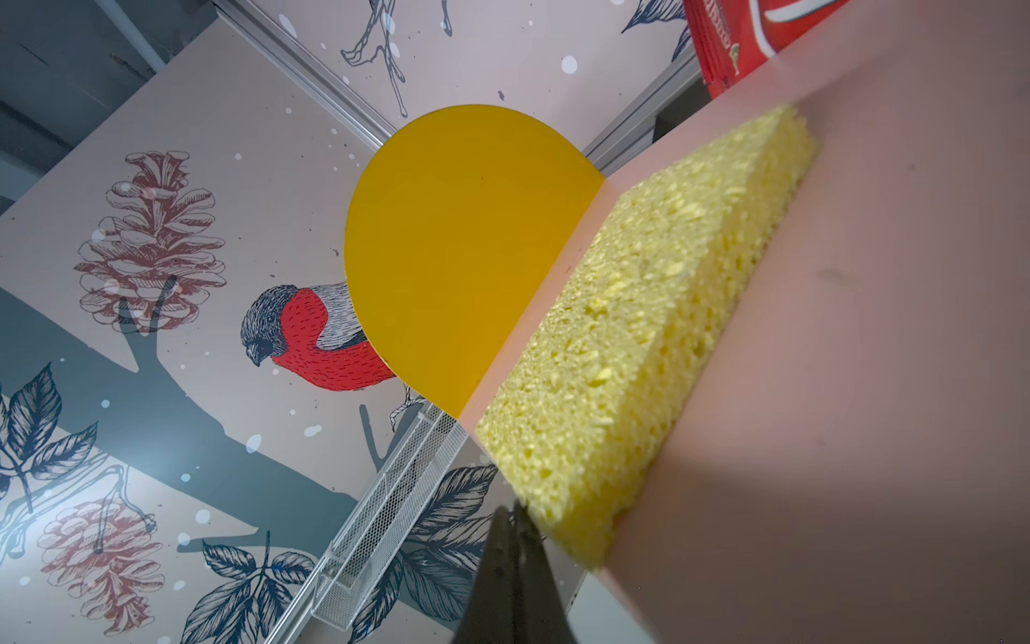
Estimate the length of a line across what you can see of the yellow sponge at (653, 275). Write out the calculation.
Real span ≈ 11.9 cm
Edge pixels: (530, 513), (728, 133)
Span in the image = √((728 − 530)² + (513 − 133)²) = 428 px
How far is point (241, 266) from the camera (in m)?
0.535
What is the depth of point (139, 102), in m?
0.503
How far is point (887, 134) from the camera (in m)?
0.080
